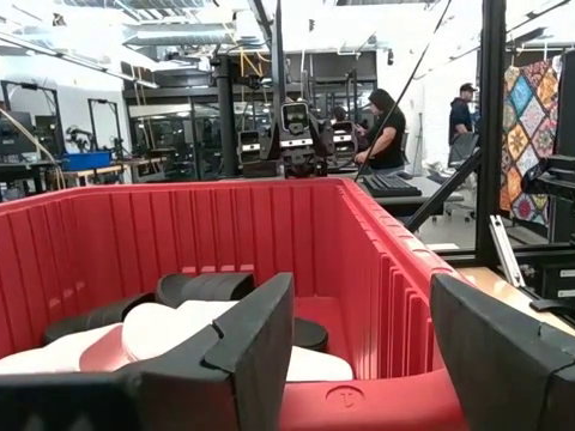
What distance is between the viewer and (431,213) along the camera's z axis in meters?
0.773

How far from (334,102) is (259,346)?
20.003ft

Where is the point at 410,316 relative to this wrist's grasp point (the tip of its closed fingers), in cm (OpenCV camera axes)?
(4.3, 3.2, 8.7)

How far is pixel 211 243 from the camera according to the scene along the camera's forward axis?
2.155ft

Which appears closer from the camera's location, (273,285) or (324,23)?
(273,285)

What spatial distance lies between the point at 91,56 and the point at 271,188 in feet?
21.574

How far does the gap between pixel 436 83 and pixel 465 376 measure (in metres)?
6.228

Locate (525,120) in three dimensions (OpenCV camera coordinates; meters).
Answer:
(2.643, -1.060, 4.070)

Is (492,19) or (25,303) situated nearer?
(25,303)

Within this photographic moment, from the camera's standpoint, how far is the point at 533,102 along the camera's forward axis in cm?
392.9

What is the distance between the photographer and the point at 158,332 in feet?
1.322

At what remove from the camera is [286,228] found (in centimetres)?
64.1

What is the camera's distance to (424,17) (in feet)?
17.908

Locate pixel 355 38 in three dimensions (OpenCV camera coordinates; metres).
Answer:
(1.016, -2.628, 5.706)

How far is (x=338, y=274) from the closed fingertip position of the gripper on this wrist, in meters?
0.492

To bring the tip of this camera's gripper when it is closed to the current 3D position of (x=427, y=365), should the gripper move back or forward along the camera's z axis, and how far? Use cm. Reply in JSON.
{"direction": "forward", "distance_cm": 6.7}

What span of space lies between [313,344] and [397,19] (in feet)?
20.053

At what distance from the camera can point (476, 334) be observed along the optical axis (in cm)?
7.5

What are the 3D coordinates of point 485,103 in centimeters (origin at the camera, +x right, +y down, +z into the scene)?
(38.6, -21.8, 72.2)

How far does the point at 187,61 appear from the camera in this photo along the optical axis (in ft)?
21.007

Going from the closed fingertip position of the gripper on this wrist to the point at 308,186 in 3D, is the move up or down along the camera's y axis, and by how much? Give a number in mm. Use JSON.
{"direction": "up", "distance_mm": 67}

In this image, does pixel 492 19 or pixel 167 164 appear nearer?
pixel 492 19

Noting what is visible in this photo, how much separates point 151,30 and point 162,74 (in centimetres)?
70.5

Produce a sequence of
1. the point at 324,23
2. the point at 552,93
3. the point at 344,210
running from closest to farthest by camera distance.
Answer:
1. the point at 344,210
2. the point at 552,93
3. the point at 324,23

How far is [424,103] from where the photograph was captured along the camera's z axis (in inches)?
222.76

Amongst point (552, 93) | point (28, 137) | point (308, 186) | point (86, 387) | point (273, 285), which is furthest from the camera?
point (28, 137)

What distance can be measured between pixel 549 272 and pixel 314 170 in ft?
1.787
